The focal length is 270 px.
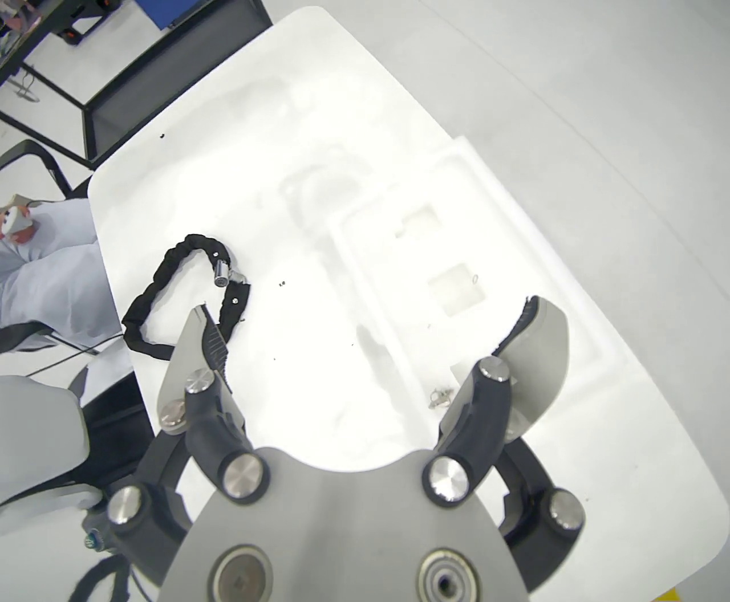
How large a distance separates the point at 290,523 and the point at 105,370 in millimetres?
1006

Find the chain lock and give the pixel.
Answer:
(199, 241)

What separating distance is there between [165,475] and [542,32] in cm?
166.8

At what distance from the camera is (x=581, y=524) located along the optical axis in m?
0.061

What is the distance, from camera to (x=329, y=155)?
411 millimetres

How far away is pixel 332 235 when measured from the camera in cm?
39.0

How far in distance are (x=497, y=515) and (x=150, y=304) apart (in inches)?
21.91

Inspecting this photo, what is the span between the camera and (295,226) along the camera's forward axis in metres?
0.404

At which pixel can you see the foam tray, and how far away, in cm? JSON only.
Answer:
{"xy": [501, 215], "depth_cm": 30.2}

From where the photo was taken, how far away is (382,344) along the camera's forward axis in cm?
34.6

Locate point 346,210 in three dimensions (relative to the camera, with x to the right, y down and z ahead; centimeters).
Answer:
(-1.4, -10.2, 34.4)

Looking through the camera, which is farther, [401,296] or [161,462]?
[401,296]

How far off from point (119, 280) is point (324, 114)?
452mm

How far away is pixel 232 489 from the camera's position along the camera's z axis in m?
0.054

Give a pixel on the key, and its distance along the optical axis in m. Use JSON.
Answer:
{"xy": [441, 396], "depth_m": 0.285}

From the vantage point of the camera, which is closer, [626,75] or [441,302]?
[441,302]

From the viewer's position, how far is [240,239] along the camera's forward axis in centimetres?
42.2

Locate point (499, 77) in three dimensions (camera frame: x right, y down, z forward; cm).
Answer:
(56.4, -84.3, 100.7)

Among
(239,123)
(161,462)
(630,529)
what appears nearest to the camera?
(161,462)

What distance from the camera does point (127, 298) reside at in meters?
0.455
